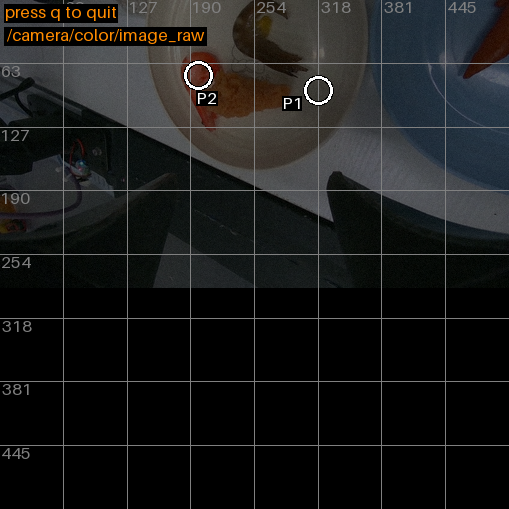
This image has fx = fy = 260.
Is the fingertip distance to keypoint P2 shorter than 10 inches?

Yes.

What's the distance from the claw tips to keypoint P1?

Around 3.9 inches.

